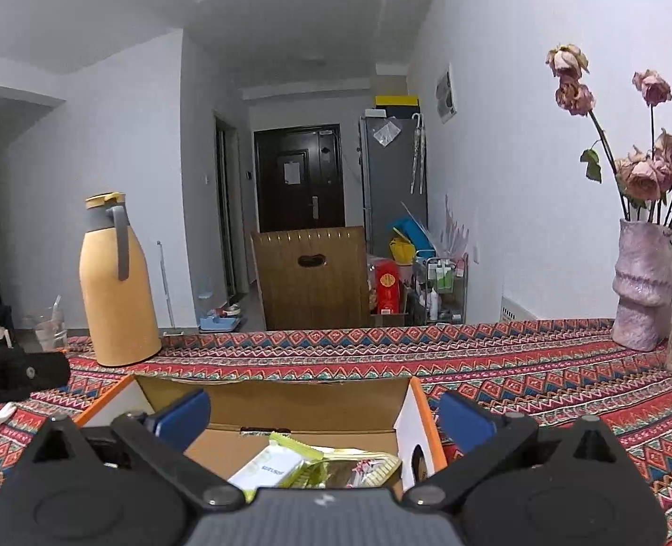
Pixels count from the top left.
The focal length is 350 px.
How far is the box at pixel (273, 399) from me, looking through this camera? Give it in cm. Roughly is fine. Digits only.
34
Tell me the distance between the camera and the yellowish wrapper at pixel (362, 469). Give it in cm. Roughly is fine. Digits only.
26
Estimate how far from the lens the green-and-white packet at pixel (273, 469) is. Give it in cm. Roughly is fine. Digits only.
26
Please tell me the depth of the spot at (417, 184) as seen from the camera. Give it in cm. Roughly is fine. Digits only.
293
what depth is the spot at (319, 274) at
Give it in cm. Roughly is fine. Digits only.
118
